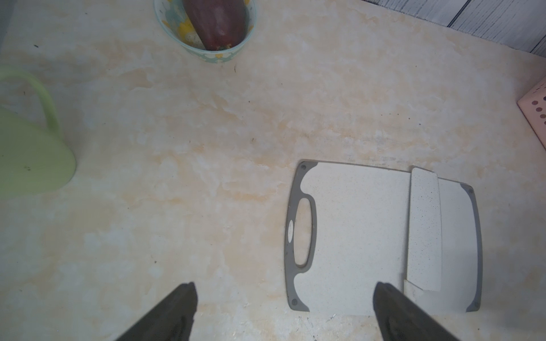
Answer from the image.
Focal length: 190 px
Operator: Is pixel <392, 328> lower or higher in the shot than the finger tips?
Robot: lower
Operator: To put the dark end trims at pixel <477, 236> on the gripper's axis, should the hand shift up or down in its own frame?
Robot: down
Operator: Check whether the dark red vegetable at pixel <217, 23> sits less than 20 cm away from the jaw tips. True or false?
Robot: false
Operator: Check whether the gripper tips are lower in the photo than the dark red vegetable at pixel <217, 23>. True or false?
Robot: true
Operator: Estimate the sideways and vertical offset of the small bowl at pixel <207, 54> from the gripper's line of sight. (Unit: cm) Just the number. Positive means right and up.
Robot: [-8.8, +10.8]
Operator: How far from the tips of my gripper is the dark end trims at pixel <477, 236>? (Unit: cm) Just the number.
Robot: 42.4
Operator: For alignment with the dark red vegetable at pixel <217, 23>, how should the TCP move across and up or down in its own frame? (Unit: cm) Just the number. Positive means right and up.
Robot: [-7.1, +13.7]
